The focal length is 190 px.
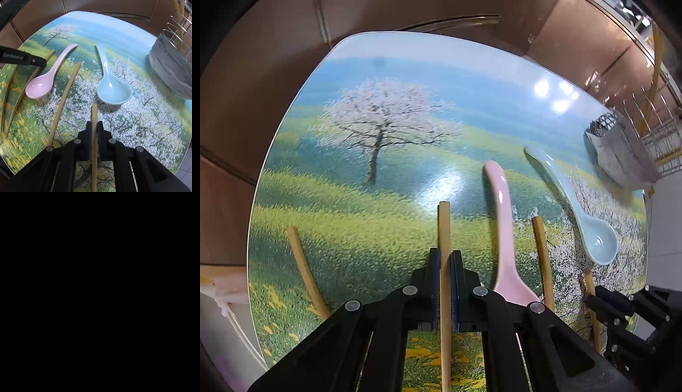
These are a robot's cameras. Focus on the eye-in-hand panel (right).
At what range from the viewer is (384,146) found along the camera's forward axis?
0.140 m

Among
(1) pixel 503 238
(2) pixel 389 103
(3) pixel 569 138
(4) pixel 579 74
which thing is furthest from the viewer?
(4) pixel 579 74

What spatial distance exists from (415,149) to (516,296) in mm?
141

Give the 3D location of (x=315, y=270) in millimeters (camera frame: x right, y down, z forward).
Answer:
(-98, 49, 109)

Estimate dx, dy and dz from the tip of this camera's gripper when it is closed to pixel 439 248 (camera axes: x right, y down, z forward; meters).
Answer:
(-0.004, -0.004, 0.000)

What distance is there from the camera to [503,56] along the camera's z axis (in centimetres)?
20.3

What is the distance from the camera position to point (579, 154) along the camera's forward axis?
0.594 ft

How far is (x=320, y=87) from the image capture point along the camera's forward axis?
5.60 inches

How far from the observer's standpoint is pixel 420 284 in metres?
0.083

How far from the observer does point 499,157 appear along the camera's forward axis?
0.512ft

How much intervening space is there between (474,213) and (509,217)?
0.089 feet

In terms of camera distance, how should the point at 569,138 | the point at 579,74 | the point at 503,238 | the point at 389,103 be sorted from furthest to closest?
the point at 579,74
the point at 569,138
the point at 389,103
the point at 503,238

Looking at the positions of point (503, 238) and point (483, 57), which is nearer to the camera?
point (503, 238)

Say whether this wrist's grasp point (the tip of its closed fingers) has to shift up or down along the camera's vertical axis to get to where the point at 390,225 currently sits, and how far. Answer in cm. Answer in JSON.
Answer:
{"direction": "up", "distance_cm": 2.1}

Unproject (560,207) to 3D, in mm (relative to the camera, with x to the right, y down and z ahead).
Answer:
(114, 2, 157)

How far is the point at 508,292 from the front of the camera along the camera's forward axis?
123 mm

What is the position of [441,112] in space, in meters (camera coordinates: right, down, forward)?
(-0.004, -0.086, 0.157)

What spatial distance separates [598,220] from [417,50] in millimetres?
295

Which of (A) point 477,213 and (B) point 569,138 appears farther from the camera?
(B) point 569,138

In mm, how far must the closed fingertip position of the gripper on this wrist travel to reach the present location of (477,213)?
40

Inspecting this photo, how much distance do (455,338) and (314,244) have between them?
130mm

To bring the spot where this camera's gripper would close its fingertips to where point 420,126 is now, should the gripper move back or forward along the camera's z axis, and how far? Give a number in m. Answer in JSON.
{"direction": "forward", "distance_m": 0.019}

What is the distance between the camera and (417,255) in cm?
12.7

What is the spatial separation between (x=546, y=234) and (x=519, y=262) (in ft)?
0.123

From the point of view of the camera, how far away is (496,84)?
0.181 m

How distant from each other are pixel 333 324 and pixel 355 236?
0.078 meters
